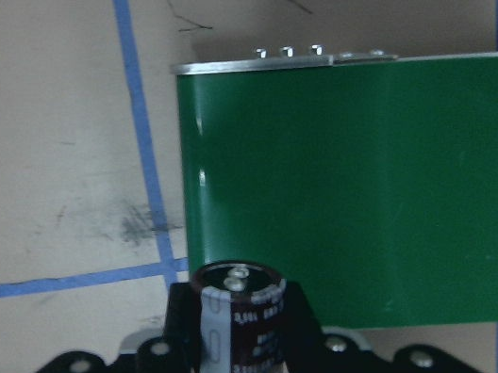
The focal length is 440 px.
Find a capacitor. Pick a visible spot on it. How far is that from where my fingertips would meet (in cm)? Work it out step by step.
Where the fingertips would meet: pixel (233, 308), depth ≈ 16.0 cm
Capacitor: pixel (238, 292), depth ≈ 13.5 cm
Ahead = object depth − fingertip depth = 13.5 − 16.0 = -2.5 cm
Right of the fingertips ≈ 0.0 cm
Down from the fingertips ≈ -1.4 cm
Straight-line distance = √(ahead² + right² + down²) = √((-2.5)² + 0.0² + (-1.4)²) = 2.9 cm
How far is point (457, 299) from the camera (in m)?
0.225
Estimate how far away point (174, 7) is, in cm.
25.6
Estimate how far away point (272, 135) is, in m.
0.209
